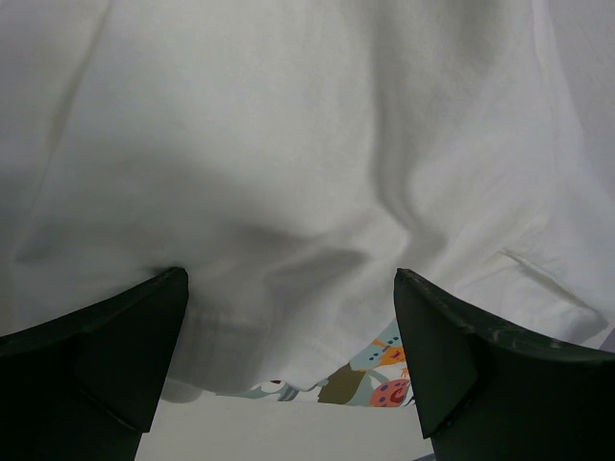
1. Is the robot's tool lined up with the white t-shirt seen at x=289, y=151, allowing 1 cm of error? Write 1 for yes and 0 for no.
0
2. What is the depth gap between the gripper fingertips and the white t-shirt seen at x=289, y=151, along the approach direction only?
Moving straight along its axis, the tool tip reaches the level of the white t-shirt seen at x=289, y=151 after 4.3 cm.
